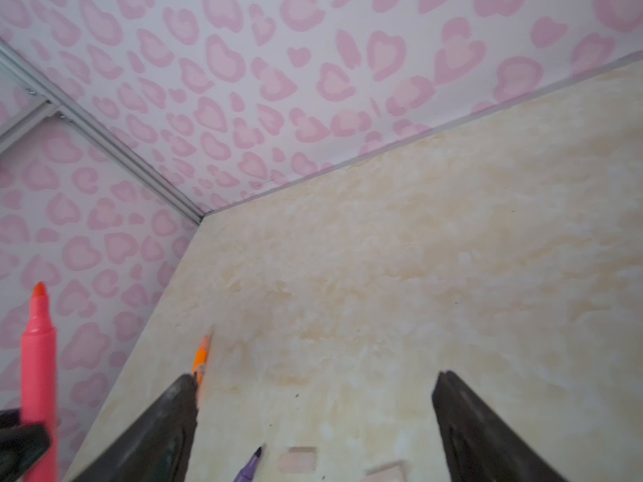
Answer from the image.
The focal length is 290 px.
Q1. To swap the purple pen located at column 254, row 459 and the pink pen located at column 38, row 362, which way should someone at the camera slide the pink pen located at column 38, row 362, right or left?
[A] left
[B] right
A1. [B] right

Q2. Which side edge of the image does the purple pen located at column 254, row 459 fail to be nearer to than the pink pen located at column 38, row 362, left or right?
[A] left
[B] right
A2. [A] left

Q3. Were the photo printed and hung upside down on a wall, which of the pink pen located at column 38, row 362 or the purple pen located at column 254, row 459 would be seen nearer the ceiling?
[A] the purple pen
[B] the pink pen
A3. [A] the purple pen

